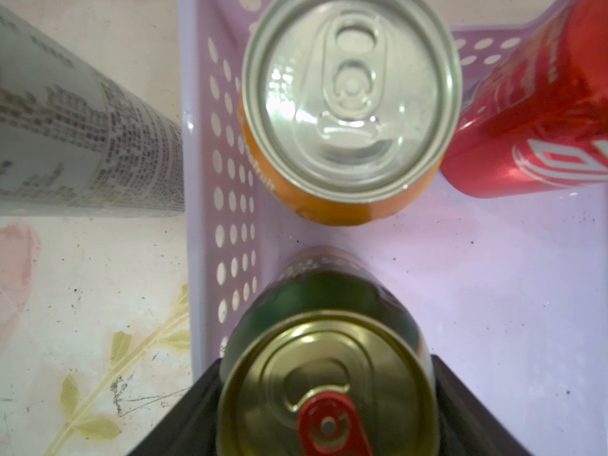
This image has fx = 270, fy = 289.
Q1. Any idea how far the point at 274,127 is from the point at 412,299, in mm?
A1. 153 mm

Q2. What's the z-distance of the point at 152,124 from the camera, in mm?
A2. 124 mm

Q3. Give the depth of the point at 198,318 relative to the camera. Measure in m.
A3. 0.103 m

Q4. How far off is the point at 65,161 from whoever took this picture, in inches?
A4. 3.4 in

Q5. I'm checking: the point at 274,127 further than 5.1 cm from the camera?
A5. yes

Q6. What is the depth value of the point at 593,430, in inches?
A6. 6.7 in

